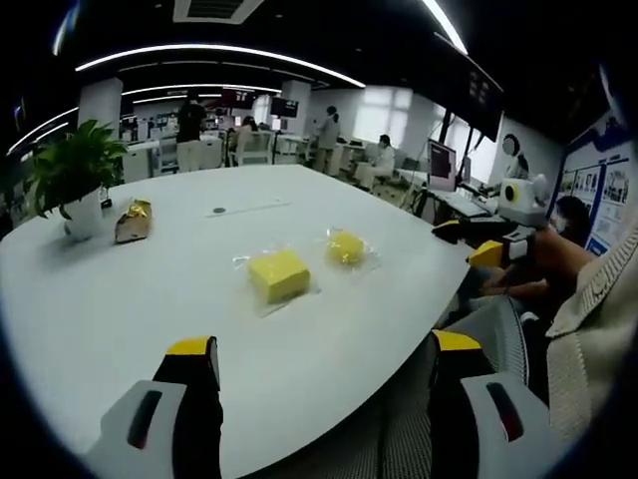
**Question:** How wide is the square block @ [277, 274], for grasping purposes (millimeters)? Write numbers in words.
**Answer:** One hundred three millimetres

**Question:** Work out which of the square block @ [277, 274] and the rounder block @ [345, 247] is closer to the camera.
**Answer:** The square block

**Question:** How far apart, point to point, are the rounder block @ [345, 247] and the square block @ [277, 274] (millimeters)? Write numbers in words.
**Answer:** One hundred seventy-four millimetres

